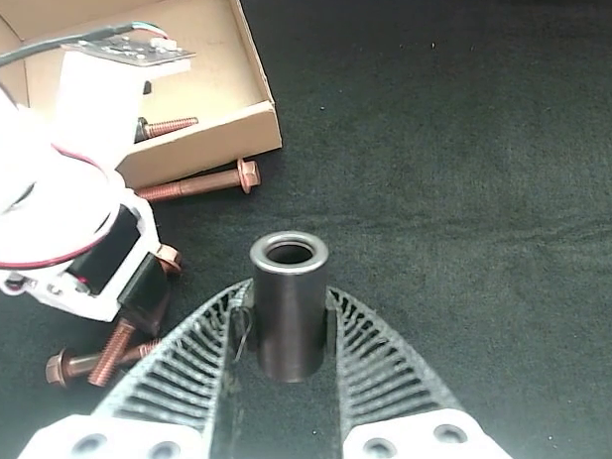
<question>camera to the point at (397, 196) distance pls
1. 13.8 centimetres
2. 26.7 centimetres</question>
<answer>2</answer>
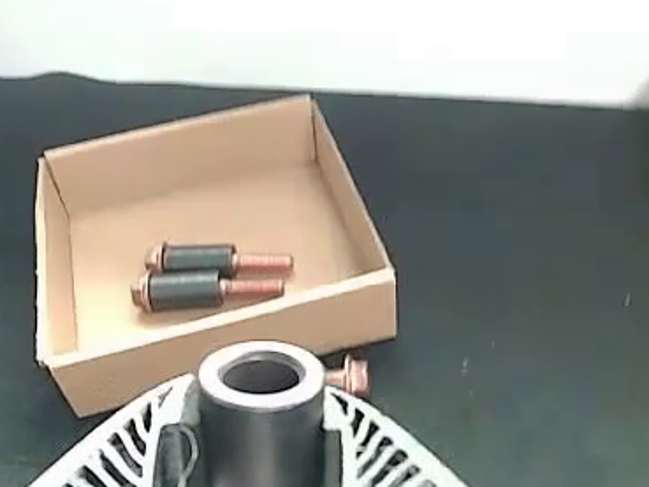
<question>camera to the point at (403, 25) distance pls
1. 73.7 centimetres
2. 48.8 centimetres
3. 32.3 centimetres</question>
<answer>2</answer>
